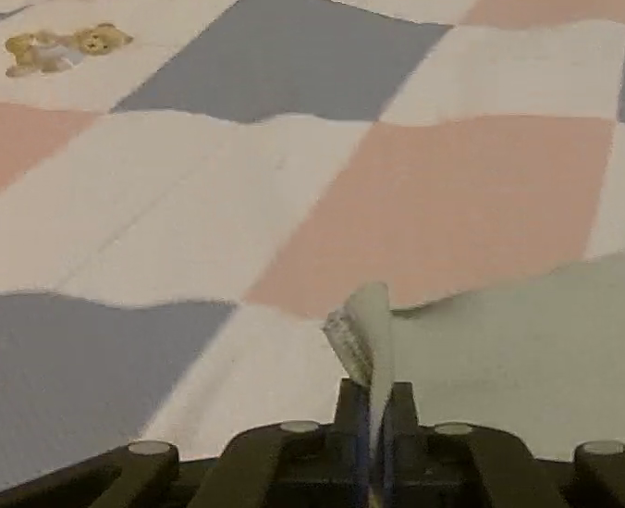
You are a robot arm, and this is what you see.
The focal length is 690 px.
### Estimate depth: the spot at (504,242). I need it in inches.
Around 12.7 inches

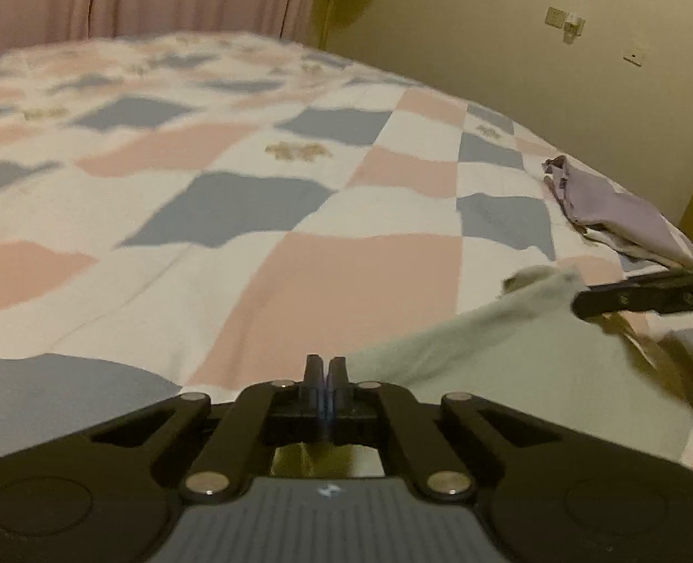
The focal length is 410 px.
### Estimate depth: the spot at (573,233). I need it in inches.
Around 18.8 inches

